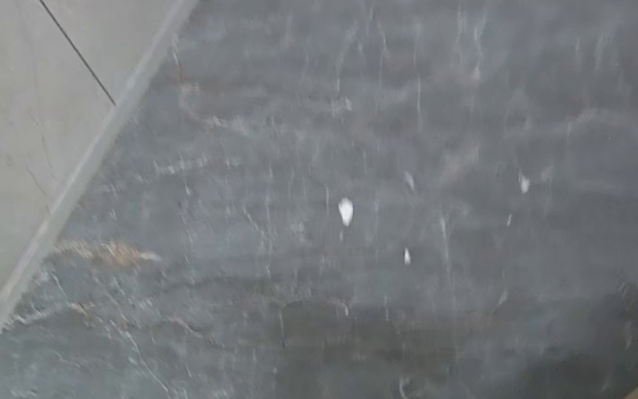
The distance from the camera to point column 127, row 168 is three hundred one millimetres.
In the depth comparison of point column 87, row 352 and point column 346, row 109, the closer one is point column 87, row 352.
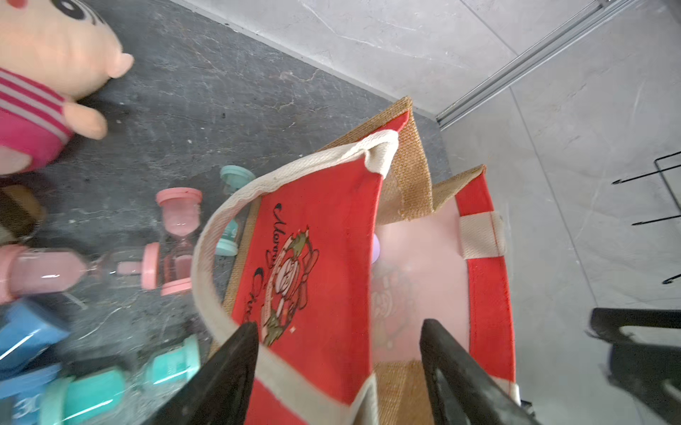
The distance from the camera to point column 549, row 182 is five hundred fifty-one millimetres.
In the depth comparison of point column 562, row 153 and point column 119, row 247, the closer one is point column 119, row 247.
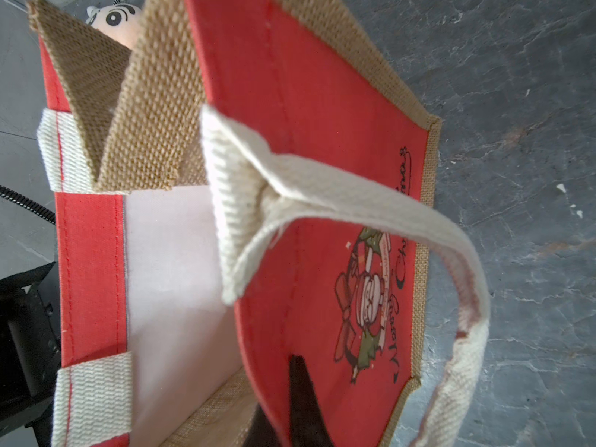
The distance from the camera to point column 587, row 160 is two hundred twenty millimetres.
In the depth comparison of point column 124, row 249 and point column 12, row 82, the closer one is point column 124, row 249.
